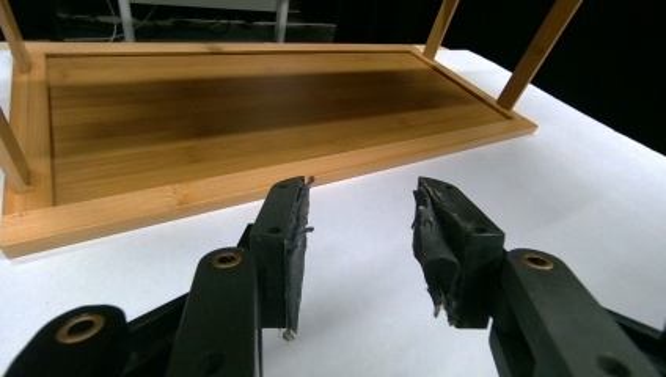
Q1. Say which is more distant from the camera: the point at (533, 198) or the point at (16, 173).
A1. point at (533, 198)

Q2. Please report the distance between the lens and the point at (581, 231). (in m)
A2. 0.274

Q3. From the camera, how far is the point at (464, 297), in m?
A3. 0.078

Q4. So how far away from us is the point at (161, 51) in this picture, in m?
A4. 0.333

